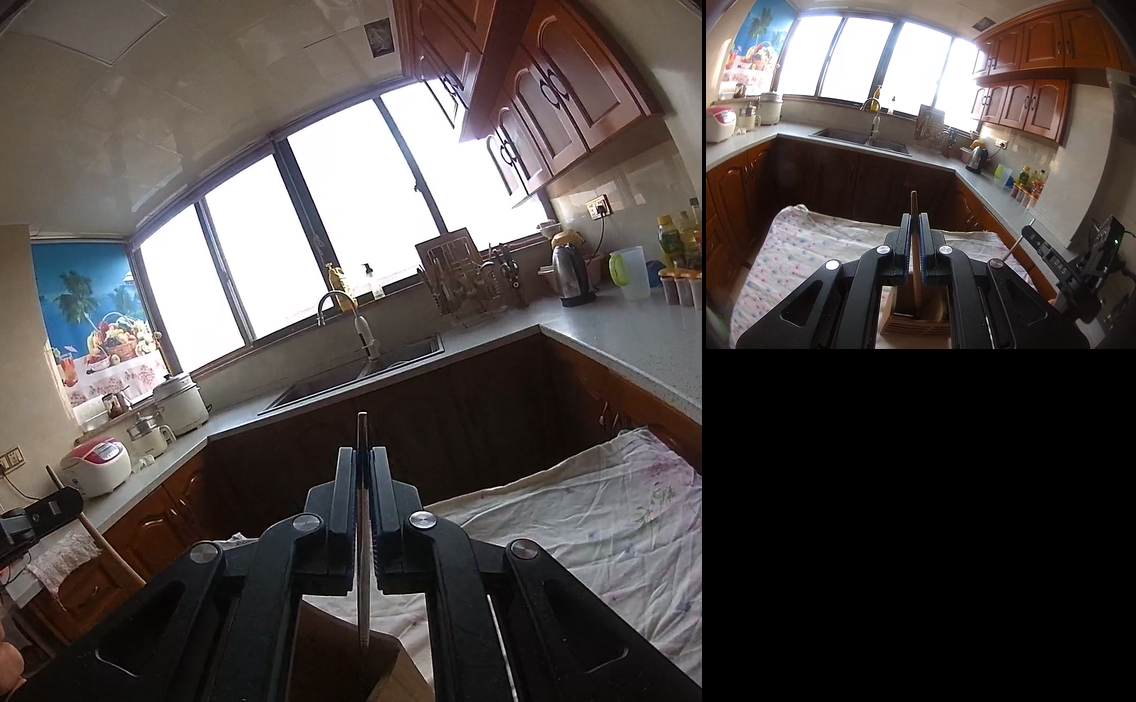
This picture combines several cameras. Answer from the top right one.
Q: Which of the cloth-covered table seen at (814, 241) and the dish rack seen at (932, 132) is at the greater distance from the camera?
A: dish rack
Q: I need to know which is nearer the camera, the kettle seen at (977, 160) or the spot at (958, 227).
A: spot at (958, 227)
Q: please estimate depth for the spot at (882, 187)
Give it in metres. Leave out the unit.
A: 1.22
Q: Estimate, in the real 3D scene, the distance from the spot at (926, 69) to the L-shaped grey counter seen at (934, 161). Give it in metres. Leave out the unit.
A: 1.12
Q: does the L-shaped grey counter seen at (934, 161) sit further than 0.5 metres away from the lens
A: yes
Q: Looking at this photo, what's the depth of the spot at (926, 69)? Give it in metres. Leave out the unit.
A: 1.59
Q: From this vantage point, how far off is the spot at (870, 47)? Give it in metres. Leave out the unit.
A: 1.39
